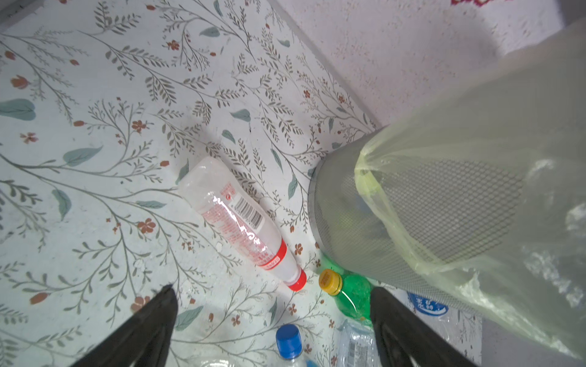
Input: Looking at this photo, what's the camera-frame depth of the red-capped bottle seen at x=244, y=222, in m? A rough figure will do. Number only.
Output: 0.22
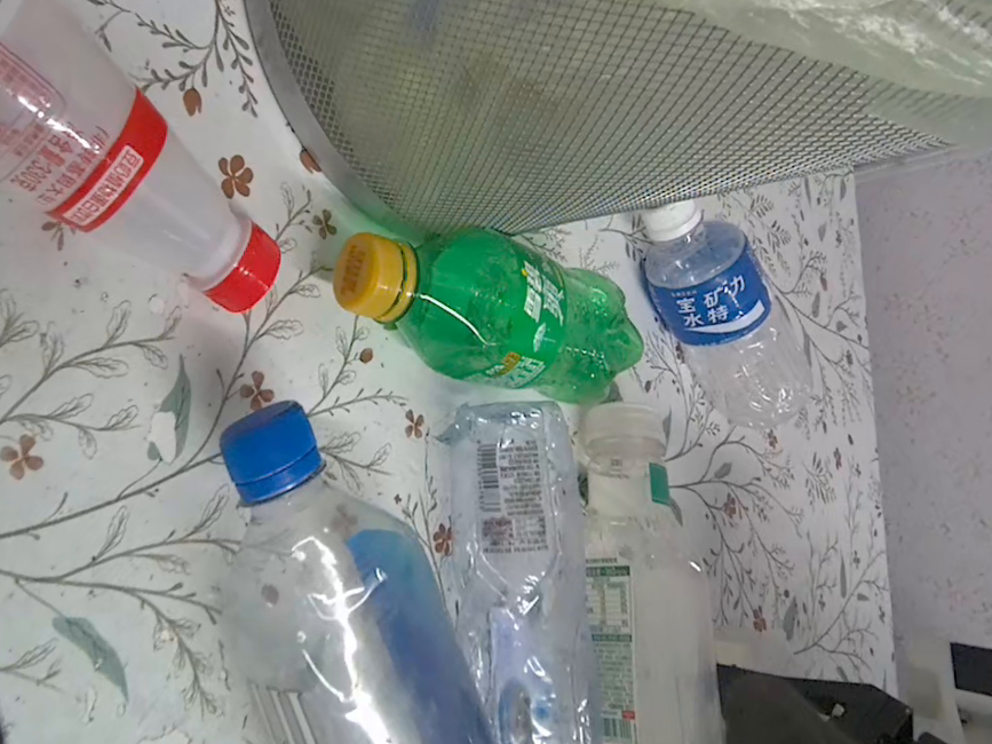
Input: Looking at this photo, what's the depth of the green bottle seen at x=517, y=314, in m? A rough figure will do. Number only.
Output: 0.31
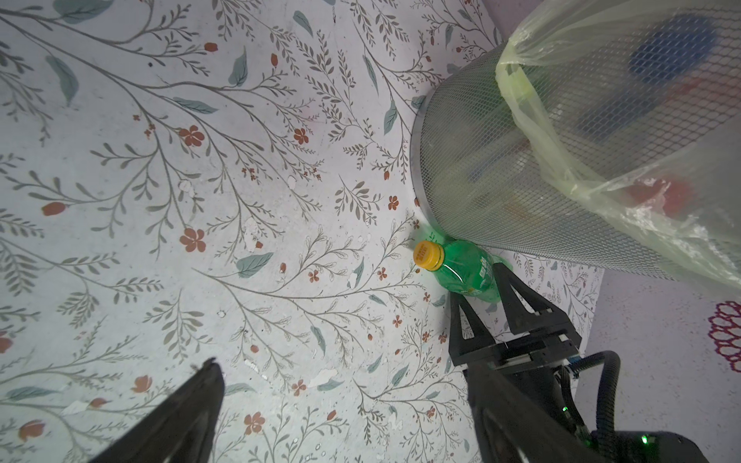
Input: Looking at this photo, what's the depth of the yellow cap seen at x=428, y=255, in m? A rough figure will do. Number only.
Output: 0.28
